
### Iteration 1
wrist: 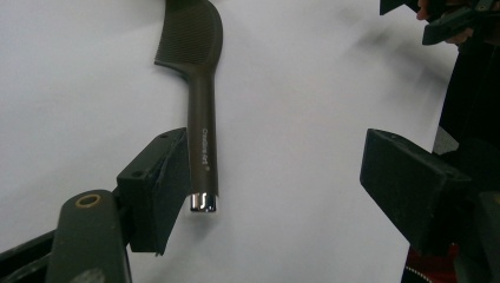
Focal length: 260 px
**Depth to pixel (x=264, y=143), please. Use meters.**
Estimated at 0.20 metres.

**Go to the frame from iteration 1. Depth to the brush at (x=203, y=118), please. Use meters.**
Roughly 0.17 metres from the viewpoint.

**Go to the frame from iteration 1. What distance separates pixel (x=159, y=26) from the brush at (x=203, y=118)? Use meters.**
Close to 0.11 metres.


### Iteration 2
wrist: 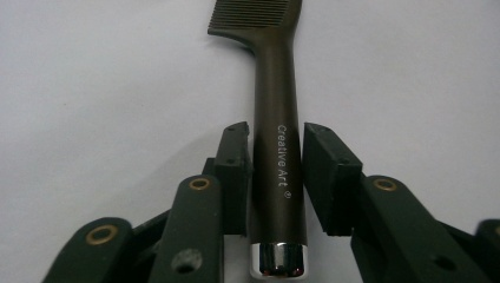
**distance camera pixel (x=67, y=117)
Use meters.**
0.11 metres or so.

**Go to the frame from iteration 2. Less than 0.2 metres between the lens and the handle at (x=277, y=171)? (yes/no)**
Yes.

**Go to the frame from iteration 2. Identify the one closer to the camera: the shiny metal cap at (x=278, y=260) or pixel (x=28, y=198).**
The shiny metal cap at (x=278, y=260) is nearer.

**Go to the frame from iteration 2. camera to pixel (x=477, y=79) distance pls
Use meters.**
Around 0.16 metres.

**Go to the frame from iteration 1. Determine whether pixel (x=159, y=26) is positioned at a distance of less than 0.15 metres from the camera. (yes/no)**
No.

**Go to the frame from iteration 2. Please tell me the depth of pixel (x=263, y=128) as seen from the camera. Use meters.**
Approximately 0.09 metres.

